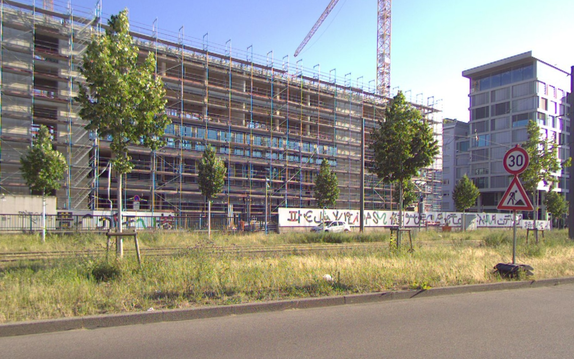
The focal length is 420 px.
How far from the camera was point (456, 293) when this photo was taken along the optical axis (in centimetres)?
779

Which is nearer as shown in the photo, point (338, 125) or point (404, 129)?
point (404, 129)

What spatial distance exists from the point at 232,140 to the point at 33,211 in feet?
86.1

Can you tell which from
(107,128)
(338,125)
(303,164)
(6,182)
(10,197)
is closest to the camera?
(107,128)

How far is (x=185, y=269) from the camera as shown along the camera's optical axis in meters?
7.86

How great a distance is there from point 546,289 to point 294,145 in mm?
49393

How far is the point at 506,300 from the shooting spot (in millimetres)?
7378

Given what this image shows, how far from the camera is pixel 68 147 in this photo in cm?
4040

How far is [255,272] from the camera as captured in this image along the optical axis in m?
8.75

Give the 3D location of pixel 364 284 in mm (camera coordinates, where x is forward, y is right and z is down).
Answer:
(7756, 1424, 1869)

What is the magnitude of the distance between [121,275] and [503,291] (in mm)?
7433

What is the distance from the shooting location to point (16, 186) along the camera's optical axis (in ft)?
122

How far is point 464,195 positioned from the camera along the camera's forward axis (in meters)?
45.1

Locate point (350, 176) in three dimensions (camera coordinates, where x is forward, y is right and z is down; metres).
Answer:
(65.22, 9.55, -0.43)

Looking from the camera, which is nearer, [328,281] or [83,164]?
[328,281]

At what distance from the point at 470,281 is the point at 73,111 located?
8.96 m

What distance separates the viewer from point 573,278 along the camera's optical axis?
10.2 metres

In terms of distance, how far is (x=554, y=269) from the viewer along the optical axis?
10500mm

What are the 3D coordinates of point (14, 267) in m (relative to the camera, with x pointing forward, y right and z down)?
(10.11, -7.09, 2.19)

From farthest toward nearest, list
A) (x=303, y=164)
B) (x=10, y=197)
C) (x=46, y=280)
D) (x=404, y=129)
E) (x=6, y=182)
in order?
(x=303, y=164)
(x=6, y=182)
(x=10, y=197)
(x=404, y=129)
(x=46, y=280)

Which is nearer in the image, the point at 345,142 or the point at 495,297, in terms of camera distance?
the point at 495,297

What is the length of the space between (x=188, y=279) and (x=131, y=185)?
3950 centimetres

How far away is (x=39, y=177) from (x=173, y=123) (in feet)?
90.1
